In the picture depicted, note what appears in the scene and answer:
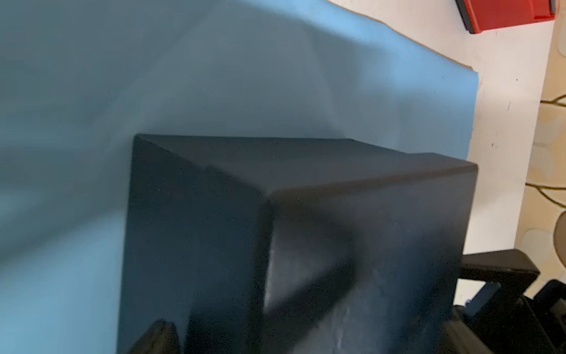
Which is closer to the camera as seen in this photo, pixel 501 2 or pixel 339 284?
pixel 339 284

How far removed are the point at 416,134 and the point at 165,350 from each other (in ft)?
0.758

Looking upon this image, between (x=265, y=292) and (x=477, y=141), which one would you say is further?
(x=477, y=141)

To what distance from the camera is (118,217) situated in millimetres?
132

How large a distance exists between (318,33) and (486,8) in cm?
17.7

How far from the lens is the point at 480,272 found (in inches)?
8.02

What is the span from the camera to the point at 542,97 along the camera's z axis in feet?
1.918

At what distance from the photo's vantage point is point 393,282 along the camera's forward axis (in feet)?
0.393

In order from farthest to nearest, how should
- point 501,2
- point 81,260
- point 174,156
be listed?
point 501,2 → point 81,260 → point 174,156

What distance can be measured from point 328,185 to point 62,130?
0.277 ft

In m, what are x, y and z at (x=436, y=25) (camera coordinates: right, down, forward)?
(0.119, -0.110, 0.255)

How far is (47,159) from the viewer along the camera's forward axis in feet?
0.371

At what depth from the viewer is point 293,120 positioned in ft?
0.577

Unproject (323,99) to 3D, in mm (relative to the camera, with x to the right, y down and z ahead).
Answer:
(23, -40, 187)

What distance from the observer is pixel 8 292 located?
11.6 centimetres

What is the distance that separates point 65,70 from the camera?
0.110m

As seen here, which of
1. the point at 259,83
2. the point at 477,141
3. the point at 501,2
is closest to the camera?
the point at 259,83

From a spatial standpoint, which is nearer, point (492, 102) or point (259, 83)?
point (259, 83)

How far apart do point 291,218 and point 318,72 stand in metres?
0.116

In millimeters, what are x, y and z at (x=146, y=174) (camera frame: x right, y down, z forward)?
(-44, -1, 120)

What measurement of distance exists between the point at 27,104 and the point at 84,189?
0.097ft

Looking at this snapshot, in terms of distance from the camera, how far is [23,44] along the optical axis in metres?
0.102

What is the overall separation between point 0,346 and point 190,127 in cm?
8.5
